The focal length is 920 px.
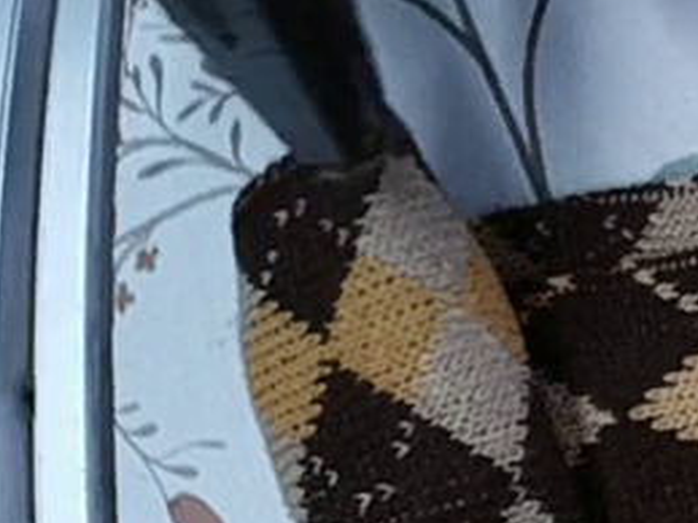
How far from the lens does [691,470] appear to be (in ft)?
0.328

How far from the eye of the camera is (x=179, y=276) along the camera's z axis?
0.134 metres

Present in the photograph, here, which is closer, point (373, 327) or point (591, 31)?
point (373, 327)

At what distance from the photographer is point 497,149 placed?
126 millimetres

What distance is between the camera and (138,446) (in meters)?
0.129

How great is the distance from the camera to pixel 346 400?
9.4 centimetres

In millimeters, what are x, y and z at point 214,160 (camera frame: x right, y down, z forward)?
(-20, -15, 137)

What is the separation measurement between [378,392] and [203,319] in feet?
0.148

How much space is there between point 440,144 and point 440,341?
0.043 m

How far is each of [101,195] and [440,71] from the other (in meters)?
0.056

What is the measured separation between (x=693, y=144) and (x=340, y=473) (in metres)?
0.066

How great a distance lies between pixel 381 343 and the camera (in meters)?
0.094

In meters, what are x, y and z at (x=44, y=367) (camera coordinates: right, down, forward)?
(-0.046, 0.017, 0.135)

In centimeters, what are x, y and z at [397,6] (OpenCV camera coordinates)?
(0.7, -3.9, 13.6)

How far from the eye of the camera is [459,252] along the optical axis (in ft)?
0.327

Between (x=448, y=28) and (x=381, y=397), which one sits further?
(x=448, y=28)

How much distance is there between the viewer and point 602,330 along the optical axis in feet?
0.355

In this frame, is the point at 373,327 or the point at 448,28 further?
the point at 448,28

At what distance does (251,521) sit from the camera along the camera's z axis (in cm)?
12.2

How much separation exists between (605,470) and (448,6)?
2.82 inches
